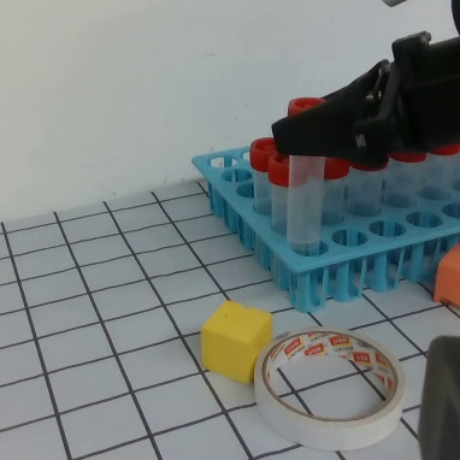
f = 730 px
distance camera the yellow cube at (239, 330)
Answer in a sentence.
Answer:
Measured from the camera, the yellow cube at (239, 330) is 18.3 in away.
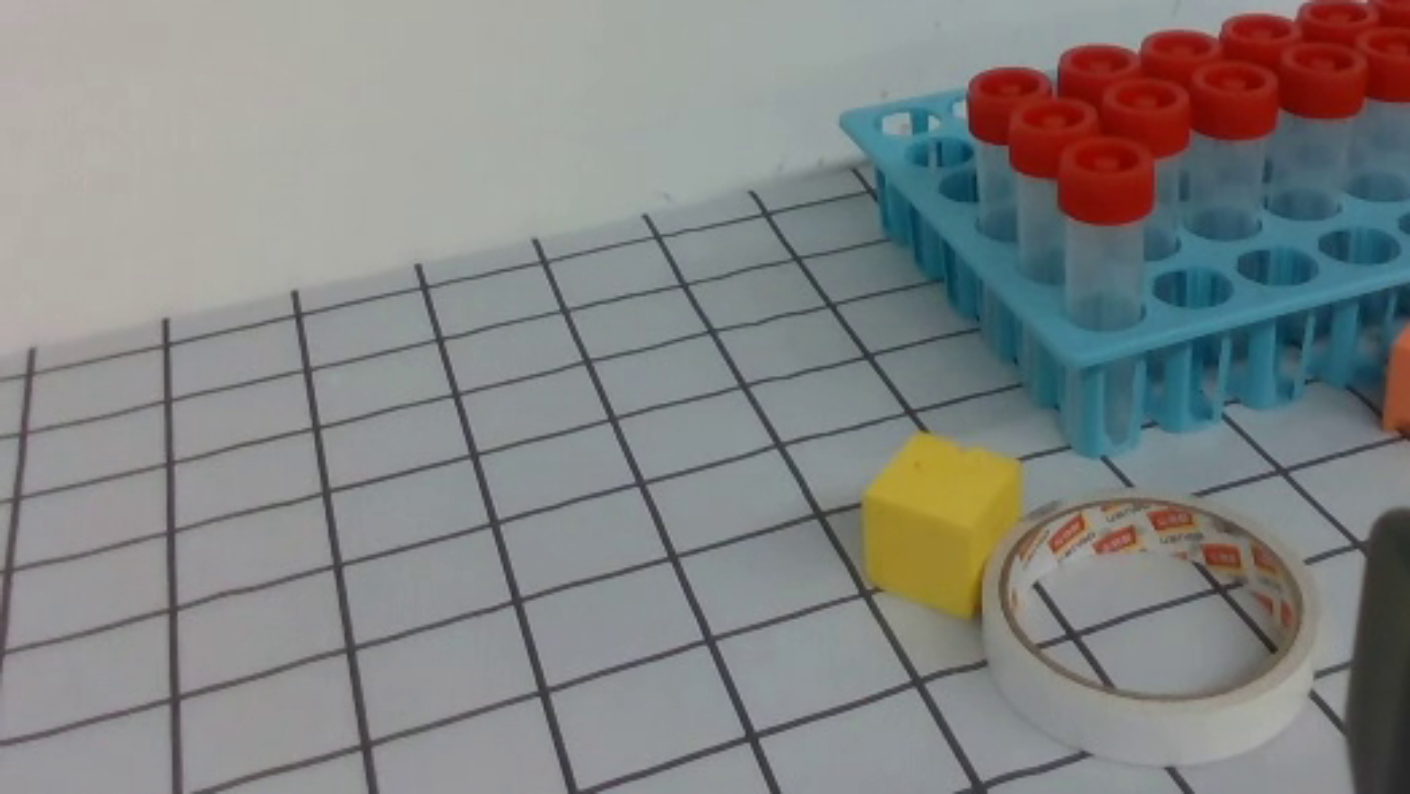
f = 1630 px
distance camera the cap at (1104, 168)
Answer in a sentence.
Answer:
Measured from the camera, the cap at (1104, 168) is 19.9 in away.
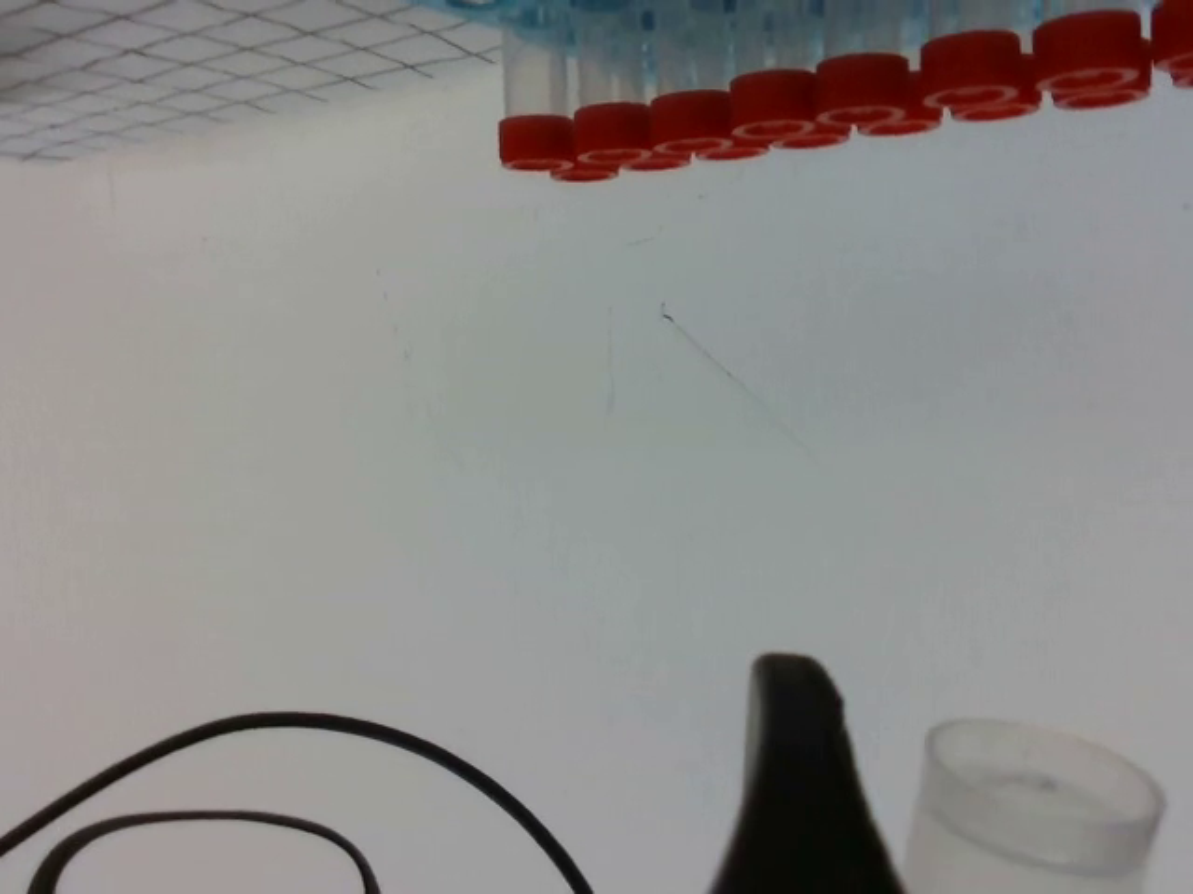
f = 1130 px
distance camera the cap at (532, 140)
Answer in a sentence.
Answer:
Measured from the camera, the cap at (532, 140) is 16.8 in away.
